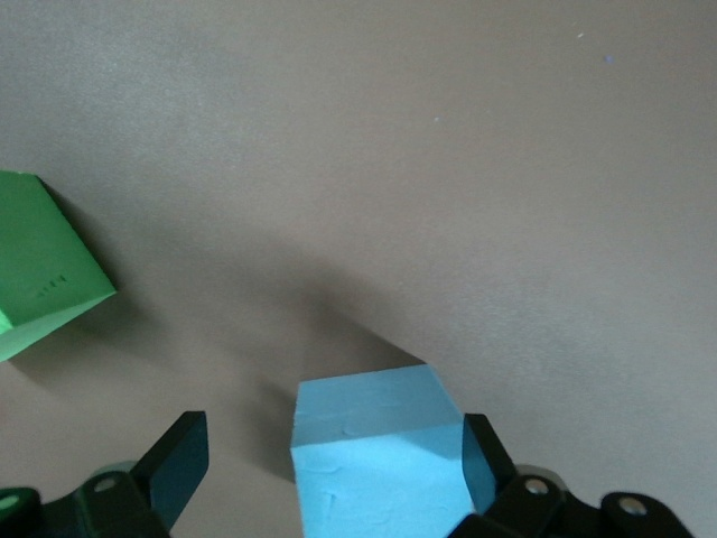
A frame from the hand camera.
Is the light blue block at 376,439 outside the sphere of radius 0.04 m centered on the gripper fingertips? -> No.
The light blue block at 376,439 won't move. To reach it, does the green cube at 53,280 go up or down in the image? -> Down.
Quick one: left or right to back the gripper off from the green cube at 53,280? -> Right.
